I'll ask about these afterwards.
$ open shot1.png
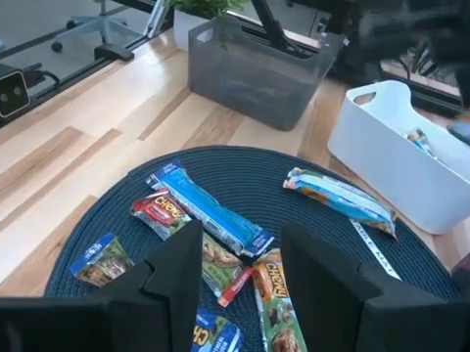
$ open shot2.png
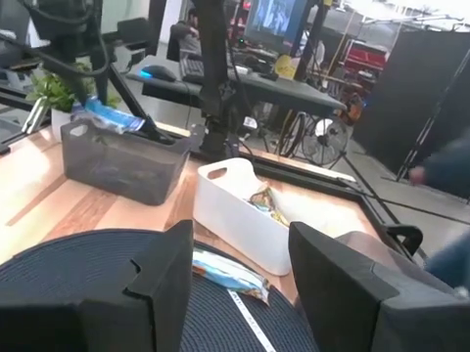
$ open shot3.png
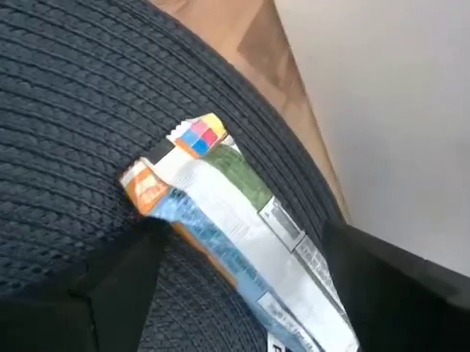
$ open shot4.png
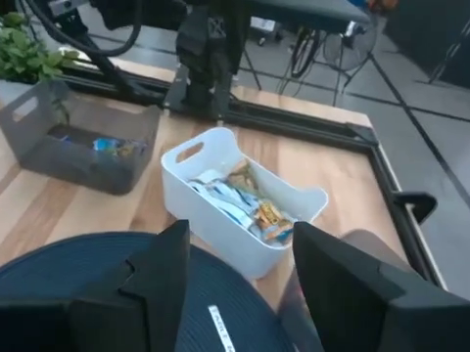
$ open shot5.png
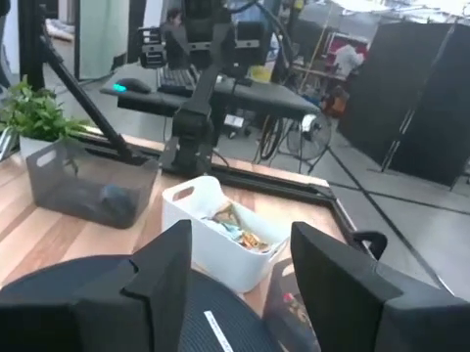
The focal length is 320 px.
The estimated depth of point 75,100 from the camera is 66.7 cm.
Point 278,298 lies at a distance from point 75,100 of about 57.4 cm.
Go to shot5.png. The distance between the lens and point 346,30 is 446.0 cm.
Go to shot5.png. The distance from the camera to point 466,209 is 355.0 cm.
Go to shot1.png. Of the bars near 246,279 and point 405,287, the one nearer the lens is point 405,287.
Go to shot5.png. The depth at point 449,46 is 326.4 cm.
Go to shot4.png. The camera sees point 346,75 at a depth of 327.1 cm.
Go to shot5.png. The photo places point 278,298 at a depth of 40.4 cm.
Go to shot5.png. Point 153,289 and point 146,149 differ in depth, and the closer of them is point 153,289.
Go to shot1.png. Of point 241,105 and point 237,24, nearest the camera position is point 241,105.
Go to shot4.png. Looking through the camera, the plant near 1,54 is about 43.7 cm away.
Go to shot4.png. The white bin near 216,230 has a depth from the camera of 38.7 cm.
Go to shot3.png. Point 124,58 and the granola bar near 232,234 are 6.7 cm apart.
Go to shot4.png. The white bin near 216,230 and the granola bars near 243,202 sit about 7.0 cm from each other.
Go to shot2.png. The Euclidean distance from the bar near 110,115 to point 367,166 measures 414.5 cm.
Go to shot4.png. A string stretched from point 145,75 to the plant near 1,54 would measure 30.5 cm.
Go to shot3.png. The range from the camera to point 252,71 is 13.1 cm.
